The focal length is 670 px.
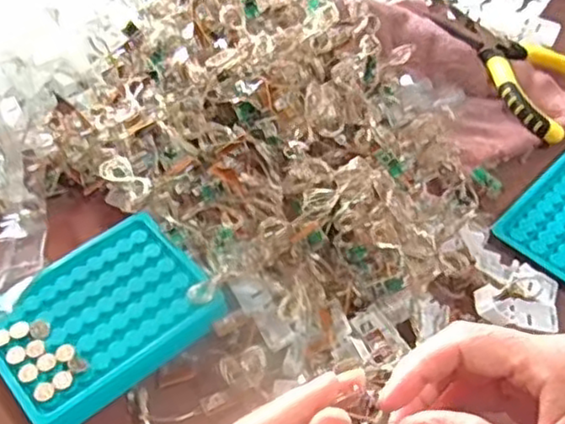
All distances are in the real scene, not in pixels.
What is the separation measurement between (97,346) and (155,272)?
0.061 meters

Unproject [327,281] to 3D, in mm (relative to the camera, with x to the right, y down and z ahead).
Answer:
(28, 44, 419)

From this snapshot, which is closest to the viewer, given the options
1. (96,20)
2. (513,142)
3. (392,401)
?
(392,401)

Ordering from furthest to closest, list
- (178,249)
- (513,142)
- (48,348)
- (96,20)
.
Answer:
(96,20)
(513,142)
(178,249)
(48,348)

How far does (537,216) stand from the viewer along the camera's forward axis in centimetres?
48.3

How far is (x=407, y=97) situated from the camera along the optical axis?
55.8 cm

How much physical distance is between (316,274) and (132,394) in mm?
133

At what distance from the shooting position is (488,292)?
42.4 centimetres

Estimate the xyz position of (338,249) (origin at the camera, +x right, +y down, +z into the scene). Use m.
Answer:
(0.035, 0.024, 0.416)

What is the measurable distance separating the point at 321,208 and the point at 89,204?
19.0 cm

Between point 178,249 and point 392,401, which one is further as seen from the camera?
point 178,249

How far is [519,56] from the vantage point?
1.864 feet

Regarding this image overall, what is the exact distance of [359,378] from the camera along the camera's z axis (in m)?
0.265

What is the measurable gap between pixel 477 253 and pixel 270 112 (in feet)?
0.551

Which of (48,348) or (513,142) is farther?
(513,142)

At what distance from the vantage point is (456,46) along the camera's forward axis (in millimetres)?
566

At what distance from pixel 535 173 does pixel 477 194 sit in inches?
2.60

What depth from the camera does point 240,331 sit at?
16.21 inches

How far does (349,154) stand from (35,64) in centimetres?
27.9

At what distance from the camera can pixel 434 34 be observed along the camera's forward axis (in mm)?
572

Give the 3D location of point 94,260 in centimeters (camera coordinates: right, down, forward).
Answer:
(-12.4, 3.3, 43.9)

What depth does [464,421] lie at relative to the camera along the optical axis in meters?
0.243

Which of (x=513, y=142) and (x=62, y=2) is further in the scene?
(x=62, y=2)
